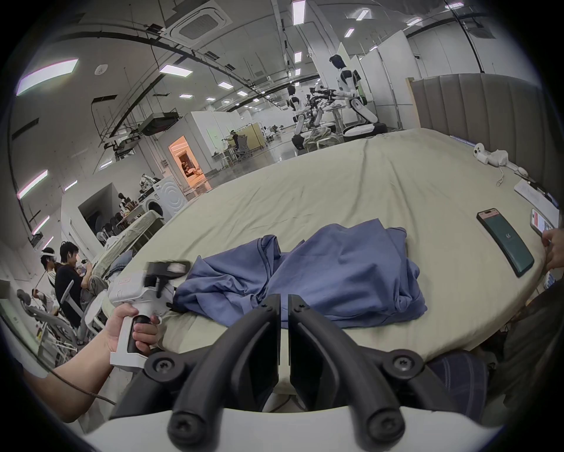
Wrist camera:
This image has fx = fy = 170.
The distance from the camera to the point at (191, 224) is 726 millimetres.
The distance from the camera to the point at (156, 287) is 248 millimetres.
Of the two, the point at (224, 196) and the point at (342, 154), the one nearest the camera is the point at (342, 154).
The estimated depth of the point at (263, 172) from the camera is 997 millimetres.
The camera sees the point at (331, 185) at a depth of 499 millimetres.
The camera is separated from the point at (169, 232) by 807 millimetres.
